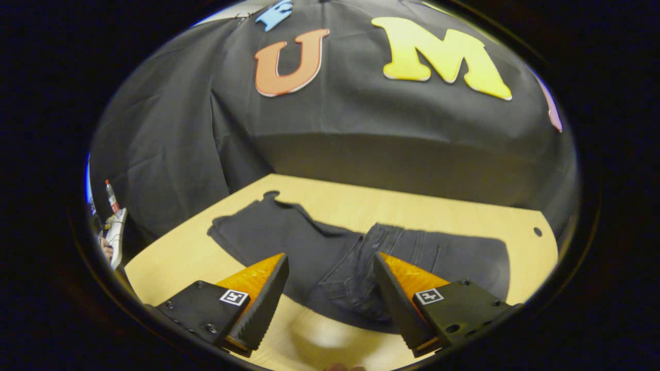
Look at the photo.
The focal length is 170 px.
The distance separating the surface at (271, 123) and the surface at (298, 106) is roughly 4.9 in.
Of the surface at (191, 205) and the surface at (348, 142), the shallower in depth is the surface at (348, 142).
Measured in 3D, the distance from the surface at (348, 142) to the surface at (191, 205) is 31.2 in.
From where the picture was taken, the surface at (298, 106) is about 18.1 in away.
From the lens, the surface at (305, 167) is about 23.7 in away.
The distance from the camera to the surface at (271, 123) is 20.3 in.
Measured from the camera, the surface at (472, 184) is 14.9 in away.
